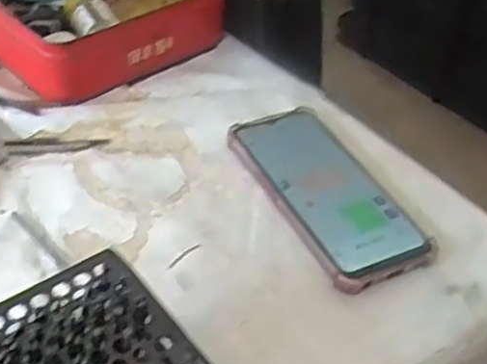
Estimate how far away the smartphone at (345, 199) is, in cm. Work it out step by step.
Opposite edges: (249, 121), (393, 276)
True size across the line of sight: about 15.3 cm
Size in pixels = sqrt((393 - 249)^2 + (276 - 121)^2) = 212 px
Focal length: about 730 px
Depth = focal length * true size / size in pixels = 730 * 15.3 / 212 = 52.7 cm
